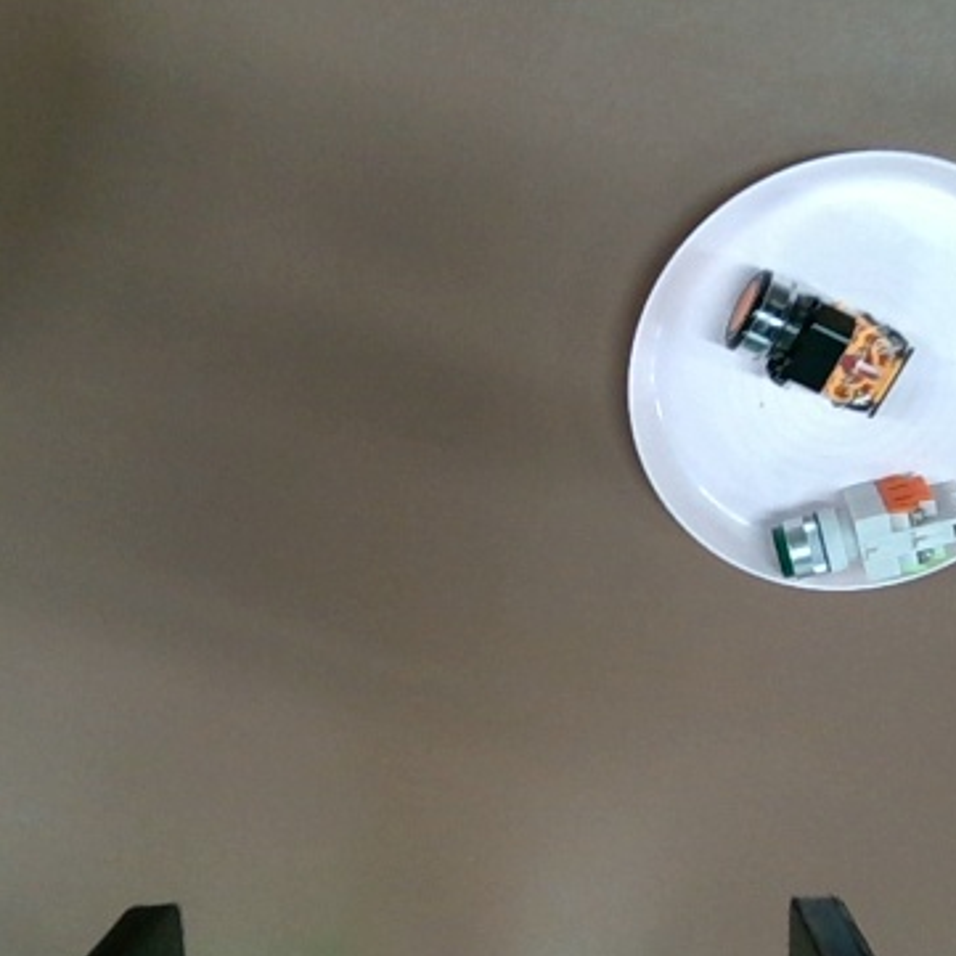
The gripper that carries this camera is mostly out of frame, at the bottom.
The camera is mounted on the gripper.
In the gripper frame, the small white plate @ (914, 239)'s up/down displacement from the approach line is 153 millimeters up.
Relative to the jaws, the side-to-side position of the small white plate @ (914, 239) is 156 millimeters right.
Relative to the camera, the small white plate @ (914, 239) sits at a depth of 404 millimeters.
